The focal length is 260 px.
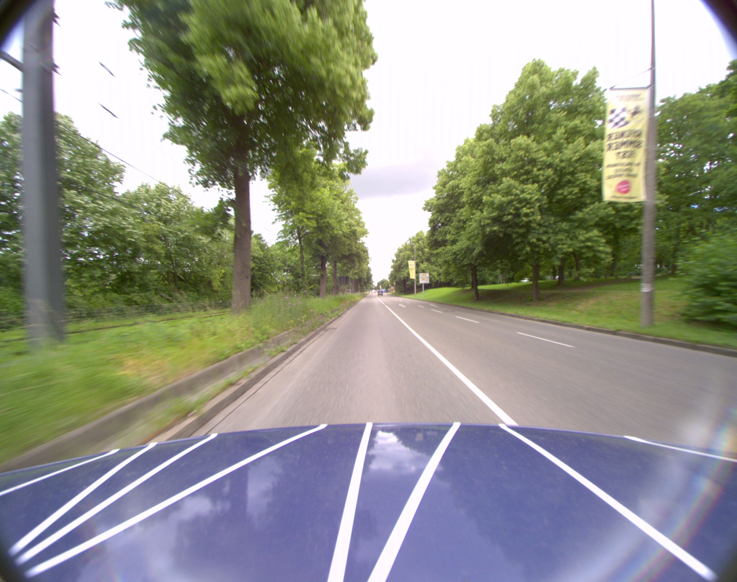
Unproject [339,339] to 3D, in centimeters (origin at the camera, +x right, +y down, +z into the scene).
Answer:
(-109, 163, 921)

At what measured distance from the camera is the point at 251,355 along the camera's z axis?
5.37m

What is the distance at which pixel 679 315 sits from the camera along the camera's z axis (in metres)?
9.07

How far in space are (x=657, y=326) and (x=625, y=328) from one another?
4.83 ft

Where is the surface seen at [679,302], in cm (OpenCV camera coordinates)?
(1105, 30, 924)

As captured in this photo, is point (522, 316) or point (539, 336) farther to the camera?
point (522, 316)

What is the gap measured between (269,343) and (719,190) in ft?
109

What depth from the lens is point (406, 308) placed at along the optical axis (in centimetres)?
2273

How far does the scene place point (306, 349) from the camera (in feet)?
25.3

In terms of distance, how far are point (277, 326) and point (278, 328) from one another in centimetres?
55

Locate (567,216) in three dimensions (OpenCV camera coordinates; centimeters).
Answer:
(1201, -466, 1570)

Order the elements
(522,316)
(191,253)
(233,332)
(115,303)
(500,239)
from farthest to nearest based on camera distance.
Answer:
1. (191,253)
2. (115,303)
3. (500,239)
4. (522,316)
5. (233,332)

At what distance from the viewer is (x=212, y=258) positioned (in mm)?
29435

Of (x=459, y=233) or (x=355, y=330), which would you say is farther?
(x=459, y=233)

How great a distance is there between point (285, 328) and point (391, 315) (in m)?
9.67

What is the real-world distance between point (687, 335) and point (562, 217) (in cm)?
1106

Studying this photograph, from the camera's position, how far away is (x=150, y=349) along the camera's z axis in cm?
467

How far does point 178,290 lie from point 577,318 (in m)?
34.2

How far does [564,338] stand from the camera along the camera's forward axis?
27.8ft

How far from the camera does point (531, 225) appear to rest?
14.2 m

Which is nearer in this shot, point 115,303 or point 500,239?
point 500,239

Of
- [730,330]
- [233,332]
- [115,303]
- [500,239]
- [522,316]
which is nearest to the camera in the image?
[233,332]

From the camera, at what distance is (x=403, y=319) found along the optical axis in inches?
567
